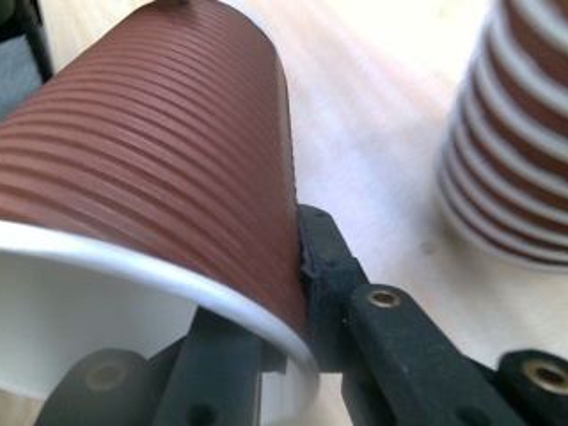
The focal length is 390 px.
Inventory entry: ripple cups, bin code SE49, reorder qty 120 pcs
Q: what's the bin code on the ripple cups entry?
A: The bin code is SE49.
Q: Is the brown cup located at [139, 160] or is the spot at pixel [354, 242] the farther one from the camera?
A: The more distant is the spot at pixel [354, 242].
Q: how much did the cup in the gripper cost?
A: I can't tell its price from a photo.
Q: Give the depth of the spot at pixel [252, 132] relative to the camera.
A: Around 92mm.
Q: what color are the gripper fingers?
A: The gripper fingers are black.
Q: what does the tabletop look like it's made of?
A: Light wood or wood-look laminate
